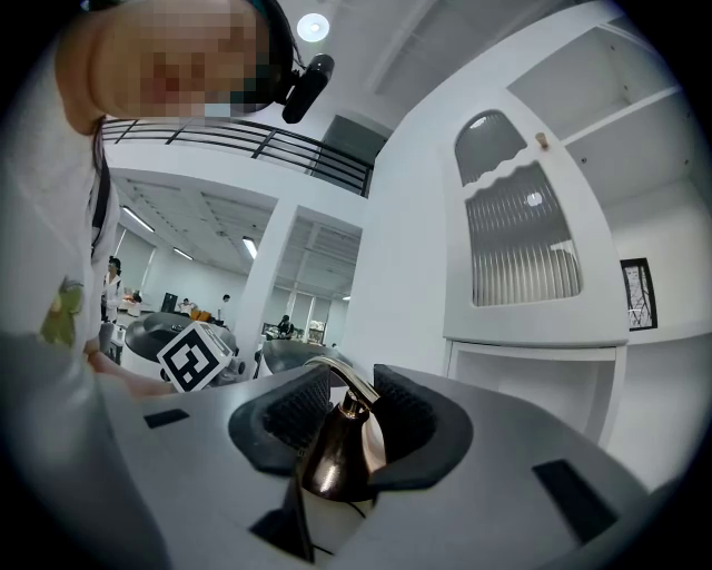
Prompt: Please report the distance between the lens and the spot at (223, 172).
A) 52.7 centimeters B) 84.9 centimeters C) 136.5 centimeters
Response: C

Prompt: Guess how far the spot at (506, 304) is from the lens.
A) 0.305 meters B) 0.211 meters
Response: B

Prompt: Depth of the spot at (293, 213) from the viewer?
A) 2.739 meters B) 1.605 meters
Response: B

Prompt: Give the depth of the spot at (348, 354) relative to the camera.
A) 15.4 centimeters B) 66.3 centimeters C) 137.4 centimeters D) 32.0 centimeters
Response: C

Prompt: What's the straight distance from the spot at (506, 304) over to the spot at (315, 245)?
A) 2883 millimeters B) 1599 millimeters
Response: A

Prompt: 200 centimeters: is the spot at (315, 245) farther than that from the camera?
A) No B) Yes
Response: B

